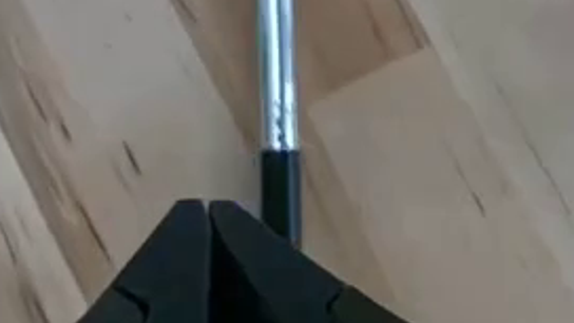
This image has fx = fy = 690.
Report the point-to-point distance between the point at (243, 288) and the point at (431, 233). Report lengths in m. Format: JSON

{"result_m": 0.074}

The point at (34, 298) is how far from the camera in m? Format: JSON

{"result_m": 0.135}

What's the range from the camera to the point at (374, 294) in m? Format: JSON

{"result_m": 0.146}

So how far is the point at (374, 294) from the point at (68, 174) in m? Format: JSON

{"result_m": 0.066}

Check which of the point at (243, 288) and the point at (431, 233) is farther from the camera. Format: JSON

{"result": "point at (431, 233)"}

